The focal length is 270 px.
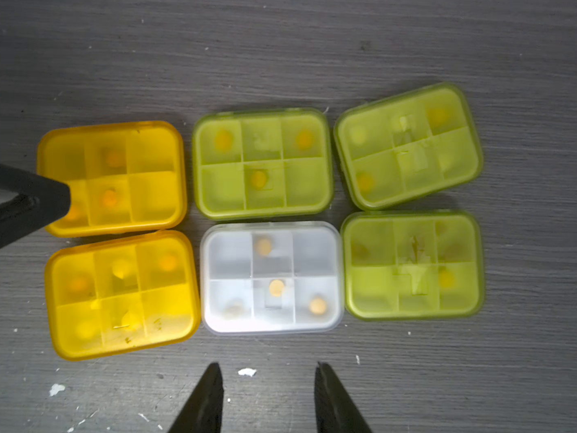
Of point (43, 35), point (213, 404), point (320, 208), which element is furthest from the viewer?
point (43, 35)

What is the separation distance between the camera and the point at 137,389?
19.2 centimetres

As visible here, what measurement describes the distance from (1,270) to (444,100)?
1.111 feet

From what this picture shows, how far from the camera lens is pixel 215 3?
21.5 centimetres

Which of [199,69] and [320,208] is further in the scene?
[199,69]

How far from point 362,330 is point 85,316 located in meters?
0.19

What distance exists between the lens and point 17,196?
12.0 cm

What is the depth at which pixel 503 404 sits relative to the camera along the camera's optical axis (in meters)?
0.20

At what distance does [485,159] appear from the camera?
8.50 inches

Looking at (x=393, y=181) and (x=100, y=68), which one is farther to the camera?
(x=100, y=68)

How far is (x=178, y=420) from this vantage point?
0.219 ft

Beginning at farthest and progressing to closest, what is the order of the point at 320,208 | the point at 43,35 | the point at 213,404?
1. the point at 43,35
2. the point at 320,208
3. the point at 213,404

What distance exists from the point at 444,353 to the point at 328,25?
0.25 m

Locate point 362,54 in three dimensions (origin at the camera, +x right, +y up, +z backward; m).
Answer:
(0.058, 0.117, -0.217)

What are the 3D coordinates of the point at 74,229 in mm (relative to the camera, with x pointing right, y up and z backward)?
(-142, -8, -176)

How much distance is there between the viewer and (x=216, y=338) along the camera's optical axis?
0.650 feet

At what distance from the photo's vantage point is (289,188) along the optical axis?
0.607ft

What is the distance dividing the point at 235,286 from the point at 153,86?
0.509ft

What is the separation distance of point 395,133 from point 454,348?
5.96 inches

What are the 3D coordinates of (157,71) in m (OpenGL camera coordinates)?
(-0.102, 0.104, -0.209)

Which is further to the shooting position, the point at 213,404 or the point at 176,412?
the point at 176,412

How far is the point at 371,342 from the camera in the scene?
201mm

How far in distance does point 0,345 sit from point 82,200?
0.399ft
